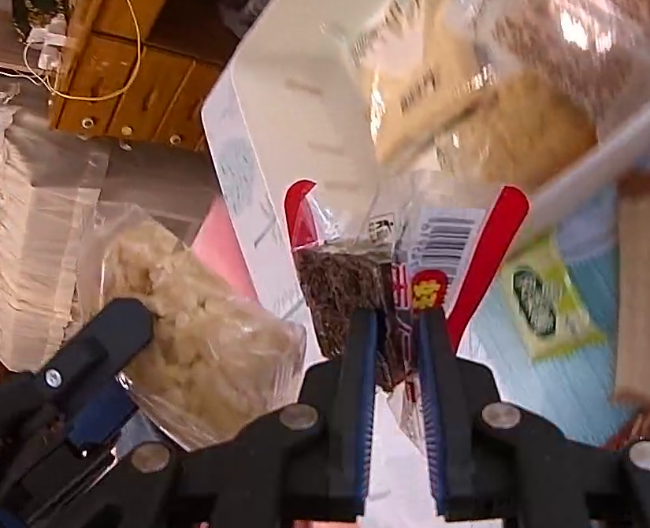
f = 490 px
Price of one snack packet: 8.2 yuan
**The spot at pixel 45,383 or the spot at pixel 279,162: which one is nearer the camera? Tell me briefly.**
Should be the spot at pixel 45,383.

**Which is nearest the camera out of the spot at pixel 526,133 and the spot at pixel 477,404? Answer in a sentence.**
Pretty sure it's the spot at pixel 477,404.

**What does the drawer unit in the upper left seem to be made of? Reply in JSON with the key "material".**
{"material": "wood"}

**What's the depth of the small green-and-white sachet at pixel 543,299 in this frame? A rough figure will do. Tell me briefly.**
About 10 inches from the camera.

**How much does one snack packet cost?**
One snack packet costs 8.2 yuan.

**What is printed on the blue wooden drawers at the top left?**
The drawers are brown, not blue, with no visible print.

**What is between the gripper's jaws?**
A clear packet with dark brown contents

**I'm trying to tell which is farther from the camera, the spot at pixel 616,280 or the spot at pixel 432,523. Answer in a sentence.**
I'd go with the spot at pixel 432,523.

